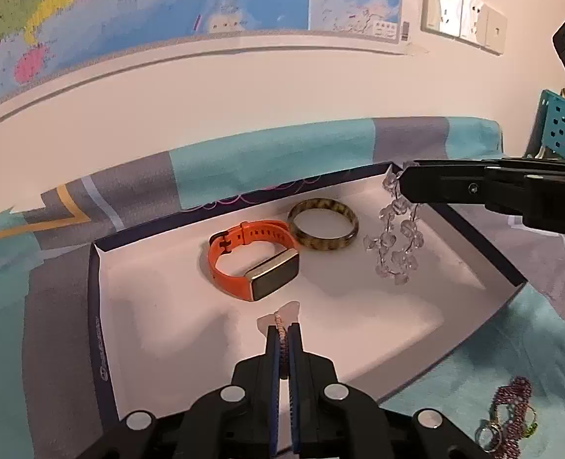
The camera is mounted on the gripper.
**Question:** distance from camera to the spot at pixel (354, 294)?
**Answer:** Approximately 21 centimeters

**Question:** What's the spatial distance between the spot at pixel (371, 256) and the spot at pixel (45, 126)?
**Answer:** Approximately 32 centimeters

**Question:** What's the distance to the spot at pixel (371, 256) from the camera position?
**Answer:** Approximately 24 centimeters

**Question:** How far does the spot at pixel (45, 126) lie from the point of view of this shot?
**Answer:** Approximately 21 centimeters

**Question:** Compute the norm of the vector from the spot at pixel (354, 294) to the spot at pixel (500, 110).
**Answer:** Approximately 60 centimeters

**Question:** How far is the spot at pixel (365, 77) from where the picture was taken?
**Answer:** Approximately 34 centimeters

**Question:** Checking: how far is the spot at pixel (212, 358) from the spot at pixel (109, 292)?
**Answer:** Approximately 10 centimeters

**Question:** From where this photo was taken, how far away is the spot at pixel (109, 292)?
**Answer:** Approximately 20 centimeters

